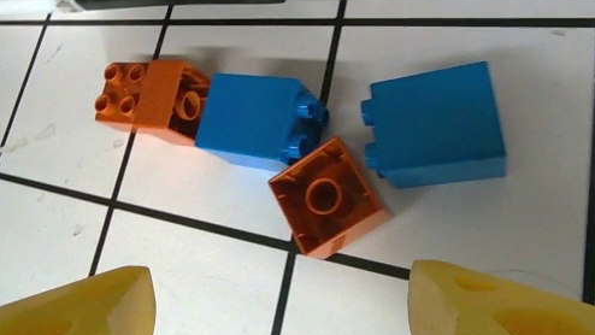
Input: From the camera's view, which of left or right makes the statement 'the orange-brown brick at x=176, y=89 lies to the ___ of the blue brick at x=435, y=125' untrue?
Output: Right
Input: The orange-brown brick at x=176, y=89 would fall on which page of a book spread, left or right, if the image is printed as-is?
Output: Left
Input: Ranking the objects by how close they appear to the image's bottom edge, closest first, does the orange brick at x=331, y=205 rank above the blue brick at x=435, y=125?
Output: Yes
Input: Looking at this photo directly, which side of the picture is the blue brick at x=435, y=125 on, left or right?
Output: Right
